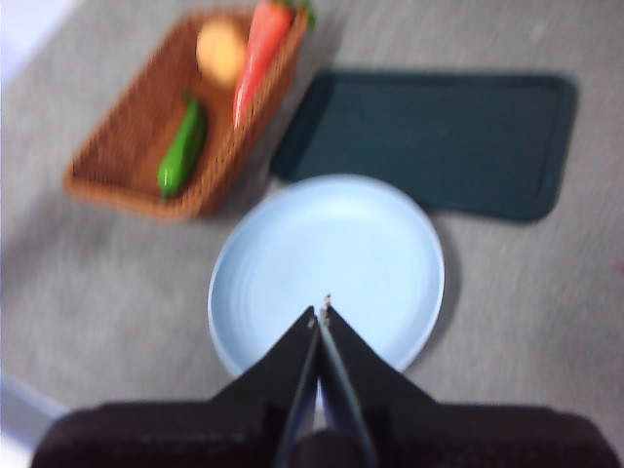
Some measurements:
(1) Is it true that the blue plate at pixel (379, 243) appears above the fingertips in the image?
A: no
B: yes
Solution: B
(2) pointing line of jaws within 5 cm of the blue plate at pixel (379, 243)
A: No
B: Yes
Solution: A
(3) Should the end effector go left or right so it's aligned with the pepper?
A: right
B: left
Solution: B
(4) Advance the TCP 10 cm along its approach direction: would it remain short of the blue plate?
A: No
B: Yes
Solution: B
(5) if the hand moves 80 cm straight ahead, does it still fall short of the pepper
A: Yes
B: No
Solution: B
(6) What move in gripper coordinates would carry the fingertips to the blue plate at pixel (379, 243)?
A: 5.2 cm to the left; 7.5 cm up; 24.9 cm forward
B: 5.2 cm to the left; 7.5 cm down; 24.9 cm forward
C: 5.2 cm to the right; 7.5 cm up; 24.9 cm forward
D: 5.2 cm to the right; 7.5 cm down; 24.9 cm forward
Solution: D
